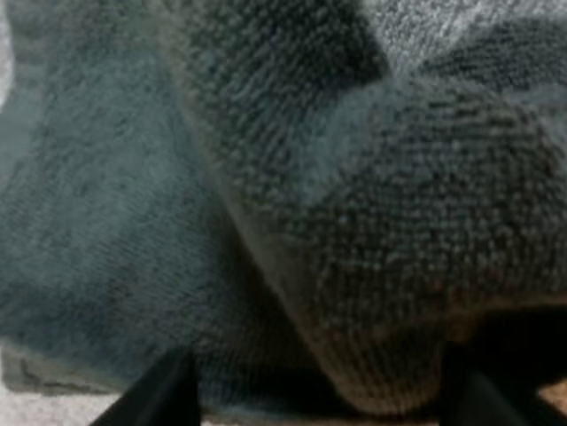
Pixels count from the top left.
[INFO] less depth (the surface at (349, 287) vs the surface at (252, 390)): surface at (349, 287)
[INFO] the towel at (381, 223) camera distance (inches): 5
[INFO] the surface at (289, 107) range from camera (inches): 5
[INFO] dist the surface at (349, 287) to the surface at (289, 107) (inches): 2
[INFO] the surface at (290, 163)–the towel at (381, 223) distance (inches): 1
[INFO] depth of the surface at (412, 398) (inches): 5
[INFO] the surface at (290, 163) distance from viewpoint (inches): 5
